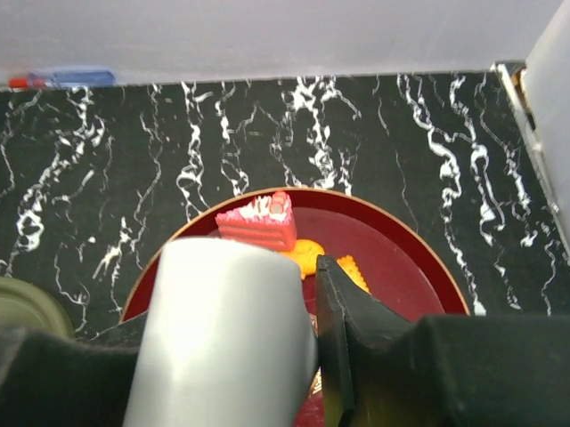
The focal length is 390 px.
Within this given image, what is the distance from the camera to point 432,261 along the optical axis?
0.35 meters

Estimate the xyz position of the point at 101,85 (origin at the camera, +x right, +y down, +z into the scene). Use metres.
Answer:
(-0.217, -0.151, 0.463)

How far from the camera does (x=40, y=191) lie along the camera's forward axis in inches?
15.81

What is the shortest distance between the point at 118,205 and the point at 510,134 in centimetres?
44.3

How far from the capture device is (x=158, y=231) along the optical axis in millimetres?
385

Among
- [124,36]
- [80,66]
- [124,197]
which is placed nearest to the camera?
[124,197]

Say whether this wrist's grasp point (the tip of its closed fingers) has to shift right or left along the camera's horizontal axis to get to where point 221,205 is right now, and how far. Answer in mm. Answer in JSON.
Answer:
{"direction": "left", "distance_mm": 56}

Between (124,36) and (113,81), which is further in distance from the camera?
(113,81)

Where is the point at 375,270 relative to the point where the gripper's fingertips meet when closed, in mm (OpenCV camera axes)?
(90, 36, 218)

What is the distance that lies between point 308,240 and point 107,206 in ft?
0.68

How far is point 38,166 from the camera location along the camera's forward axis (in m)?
0.41

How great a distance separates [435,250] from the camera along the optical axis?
0.38 meters

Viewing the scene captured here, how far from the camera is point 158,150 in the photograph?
425 millimetres

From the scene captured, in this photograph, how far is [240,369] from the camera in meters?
0.08

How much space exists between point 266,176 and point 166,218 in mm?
110

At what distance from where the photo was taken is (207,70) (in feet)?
1.51

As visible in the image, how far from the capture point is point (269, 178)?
0.41 meters

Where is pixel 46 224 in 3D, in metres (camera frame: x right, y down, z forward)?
(-0.235, 0.011, 0.386)

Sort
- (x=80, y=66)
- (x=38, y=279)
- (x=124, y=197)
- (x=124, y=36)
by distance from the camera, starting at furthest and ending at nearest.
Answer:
(x=80, y=66), (x=124, y=36), (x=124, y=197), (x=38, y=279)

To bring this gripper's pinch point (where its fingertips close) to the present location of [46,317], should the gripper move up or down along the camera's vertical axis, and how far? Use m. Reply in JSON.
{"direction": "down", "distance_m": 0.070}

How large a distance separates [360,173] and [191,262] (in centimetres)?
34.9

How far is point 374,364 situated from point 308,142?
394 millimetres

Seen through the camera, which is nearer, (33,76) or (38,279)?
(38,279)

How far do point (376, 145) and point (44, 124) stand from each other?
372 mm

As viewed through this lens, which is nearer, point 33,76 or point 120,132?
point 120,132

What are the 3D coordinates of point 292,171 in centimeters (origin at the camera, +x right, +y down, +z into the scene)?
(0.8, -4.5, 41.6)

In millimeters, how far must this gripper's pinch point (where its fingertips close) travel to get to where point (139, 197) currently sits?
292
